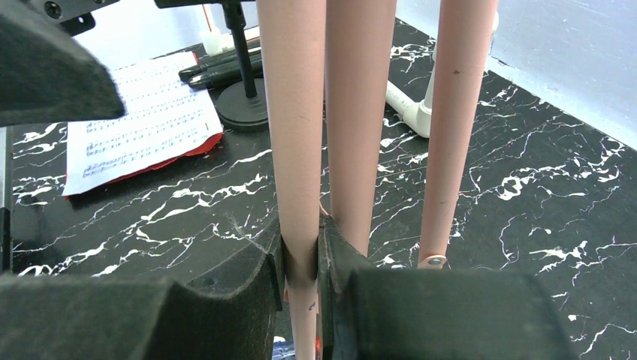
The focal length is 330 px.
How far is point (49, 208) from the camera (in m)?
0.391
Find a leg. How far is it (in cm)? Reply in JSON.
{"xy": [359, 31], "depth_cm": 8.8}
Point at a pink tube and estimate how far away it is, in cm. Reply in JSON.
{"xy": [291, 19], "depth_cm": 6.7}
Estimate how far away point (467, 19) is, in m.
0.093
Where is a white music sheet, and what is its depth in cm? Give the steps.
Position in the image: (169, 123)
Edges: (67, 143), (205, 90)
Size in the image = √((205 - 67)² + (143 - 90)²) = 148 px
Physical size ≈ 20.9 cm
Distance from the camera = focal length × physical size / size in the image = 330 × 20.9 / 148 = 46.6 cm
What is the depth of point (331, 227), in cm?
12.2
